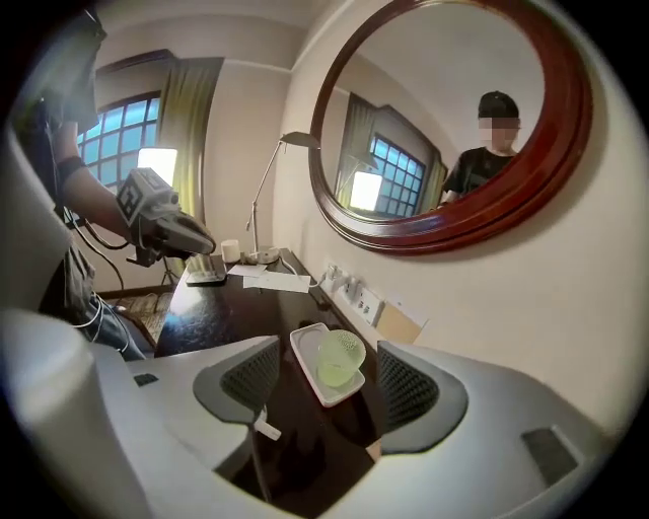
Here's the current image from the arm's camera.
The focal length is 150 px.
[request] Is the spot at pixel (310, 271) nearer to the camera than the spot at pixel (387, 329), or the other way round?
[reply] the spot at pixel (387, 329)
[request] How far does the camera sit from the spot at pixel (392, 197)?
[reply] 28.9 cm
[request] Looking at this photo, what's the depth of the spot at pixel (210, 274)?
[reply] 55.8 cm
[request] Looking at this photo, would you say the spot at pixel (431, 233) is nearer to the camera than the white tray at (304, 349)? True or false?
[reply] true
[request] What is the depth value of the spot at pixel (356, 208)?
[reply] 38.9 cm
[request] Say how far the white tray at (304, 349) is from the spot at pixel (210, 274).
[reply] 52.9 cm
